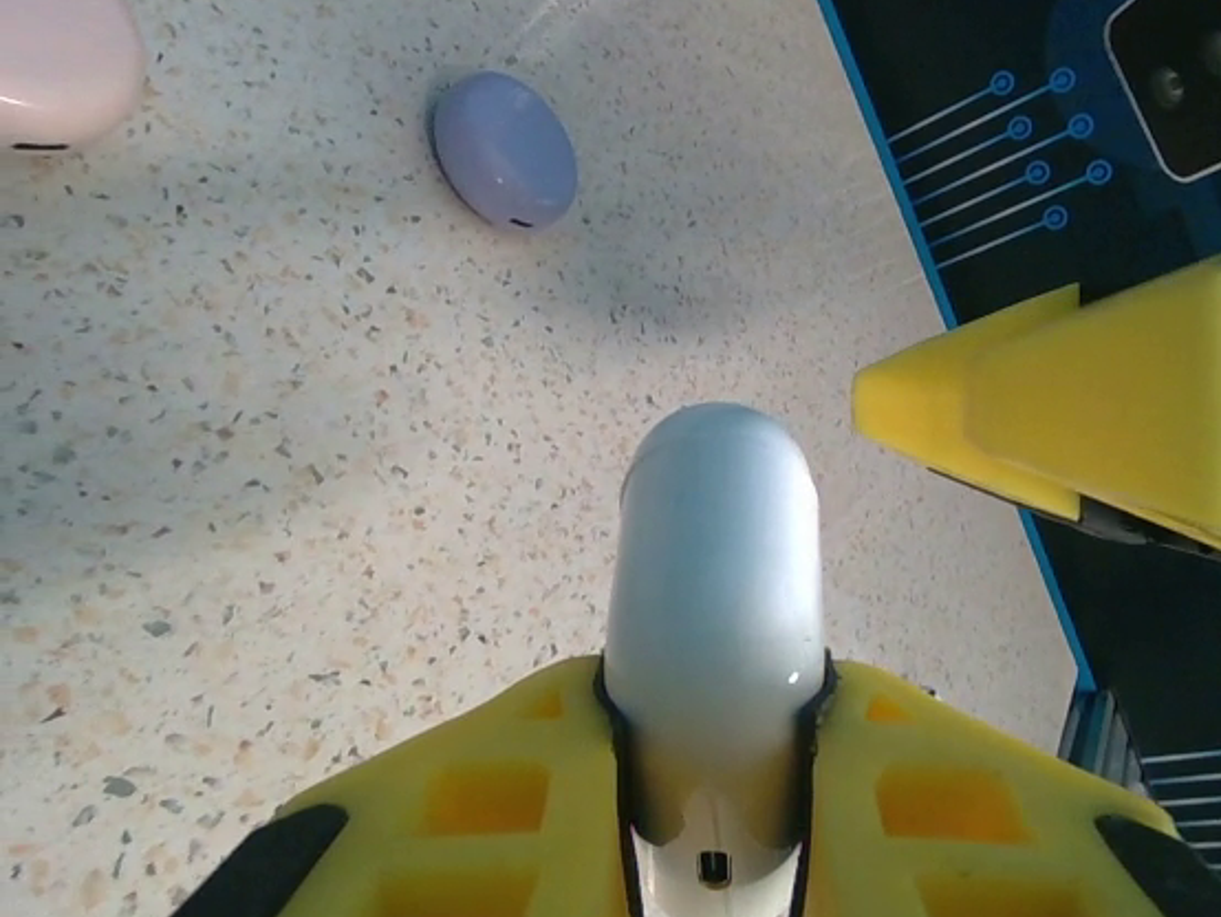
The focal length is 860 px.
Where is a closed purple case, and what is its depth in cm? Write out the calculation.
Location: (505, 148)
Edges: (465, 75), (542, 229)
Span in the image = sqrt((542 - 465)^2 + (229 - 75)^2) = 172 px
Physical span: about 4.9 cm
Depth = focal length * physical span / span in the image = 860 * 4.9 / 172 = 24.5 cm
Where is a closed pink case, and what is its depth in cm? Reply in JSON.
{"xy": [56, 29], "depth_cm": 15.4}
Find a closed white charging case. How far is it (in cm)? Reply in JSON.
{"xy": [710, 580], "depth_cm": 7.6}
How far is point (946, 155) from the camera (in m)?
0.677
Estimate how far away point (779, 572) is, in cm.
7.9
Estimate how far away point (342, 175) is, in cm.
22.3
